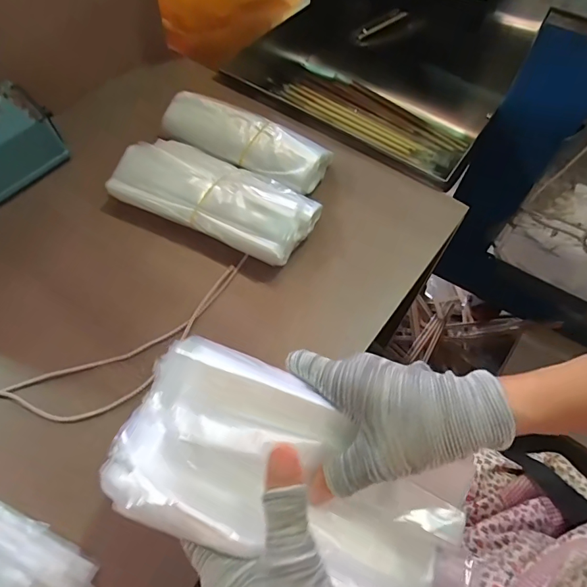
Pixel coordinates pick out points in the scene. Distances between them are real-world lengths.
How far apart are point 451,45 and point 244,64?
33.6 cm

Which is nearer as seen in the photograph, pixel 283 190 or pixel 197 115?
pixel 283 190

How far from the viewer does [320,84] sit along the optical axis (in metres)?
0.746

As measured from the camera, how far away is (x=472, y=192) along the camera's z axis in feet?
2.277

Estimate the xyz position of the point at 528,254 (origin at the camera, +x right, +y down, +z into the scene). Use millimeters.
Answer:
(393, -66, 712)

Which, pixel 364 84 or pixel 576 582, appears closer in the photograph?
pixel 576 582

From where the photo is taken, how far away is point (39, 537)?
0.316 meters

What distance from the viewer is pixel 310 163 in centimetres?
48.7

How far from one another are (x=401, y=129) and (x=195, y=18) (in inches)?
14.19

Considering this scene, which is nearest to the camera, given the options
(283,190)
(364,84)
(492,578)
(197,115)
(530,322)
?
(492,578)

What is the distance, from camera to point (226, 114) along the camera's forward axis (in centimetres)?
51.2

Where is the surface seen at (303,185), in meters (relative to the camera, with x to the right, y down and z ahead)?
(0.011, -0.123, 0.485)

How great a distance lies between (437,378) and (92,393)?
0.290m

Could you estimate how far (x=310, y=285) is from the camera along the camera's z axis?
0.452 m

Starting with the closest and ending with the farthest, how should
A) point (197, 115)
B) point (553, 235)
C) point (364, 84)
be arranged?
1. point (197, 115)
2. point (553, 235)
3. point (364, 84)

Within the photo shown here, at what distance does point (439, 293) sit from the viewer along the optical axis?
1019 mm

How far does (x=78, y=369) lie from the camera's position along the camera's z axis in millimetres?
383

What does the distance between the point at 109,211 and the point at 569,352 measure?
80.9 cm

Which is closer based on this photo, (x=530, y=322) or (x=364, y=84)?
(x=364, y=84)

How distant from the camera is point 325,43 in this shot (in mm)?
731

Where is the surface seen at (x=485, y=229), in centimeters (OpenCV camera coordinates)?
(32.8, -10.9, 72.5)

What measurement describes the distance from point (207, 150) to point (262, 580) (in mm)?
444

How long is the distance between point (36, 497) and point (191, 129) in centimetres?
40.9
